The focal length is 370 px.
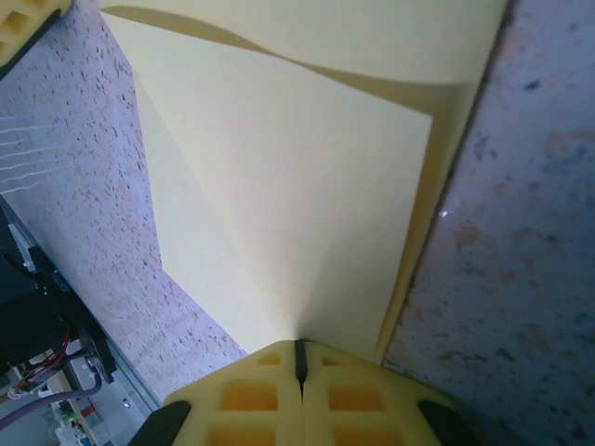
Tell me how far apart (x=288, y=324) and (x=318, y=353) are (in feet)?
0.049

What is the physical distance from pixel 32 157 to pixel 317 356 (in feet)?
0.912

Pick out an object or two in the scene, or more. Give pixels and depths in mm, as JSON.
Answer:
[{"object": "paper", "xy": [297, 204], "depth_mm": 74}]

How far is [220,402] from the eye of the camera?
0.066 meters

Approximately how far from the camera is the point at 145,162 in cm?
12.2

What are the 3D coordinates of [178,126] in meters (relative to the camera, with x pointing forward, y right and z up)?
(0.097, -0.032, 0.027)

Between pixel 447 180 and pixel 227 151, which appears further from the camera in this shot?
pixel 227 151

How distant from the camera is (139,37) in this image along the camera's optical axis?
0.094m

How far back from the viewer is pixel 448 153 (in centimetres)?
5.0

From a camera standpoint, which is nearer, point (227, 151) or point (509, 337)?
point (509, 337)

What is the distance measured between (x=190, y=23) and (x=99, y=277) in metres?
0.214

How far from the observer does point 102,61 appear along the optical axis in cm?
11.7

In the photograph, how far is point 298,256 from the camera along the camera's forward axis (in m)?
0.080

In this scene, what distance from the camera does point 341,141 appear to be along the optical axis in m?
0.061

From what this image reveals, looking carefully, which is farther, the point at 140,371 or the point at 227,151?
the point at 140,371

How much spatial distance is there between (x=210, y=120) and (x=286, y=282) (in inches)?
1.67

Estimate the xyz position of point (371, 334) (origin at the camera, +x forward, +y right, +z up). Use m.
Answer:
(0.073, 0.015, -0.022)

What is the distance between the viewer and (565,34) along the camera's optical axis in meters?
0.037
